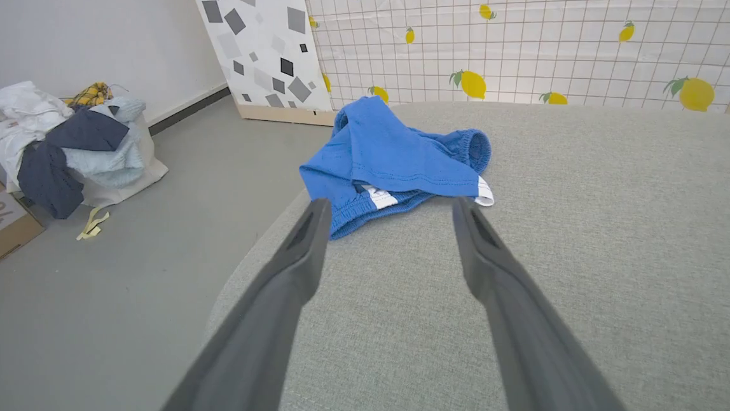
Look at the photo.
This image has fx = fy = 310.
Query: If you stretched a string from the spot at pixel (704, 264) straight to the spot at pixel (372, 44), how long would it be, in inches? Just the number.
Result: 40.1
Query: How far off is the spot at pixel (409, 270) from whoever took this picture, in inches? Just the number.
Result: 10.9
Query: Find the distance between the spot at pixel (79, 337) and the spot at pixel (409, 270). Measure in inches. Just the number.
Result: 36.0
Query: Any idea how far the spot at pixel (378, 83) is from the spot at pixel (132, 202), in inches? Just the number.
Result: 40.1
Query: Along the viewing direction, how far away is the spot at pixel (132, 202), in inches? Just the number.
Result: 46.2
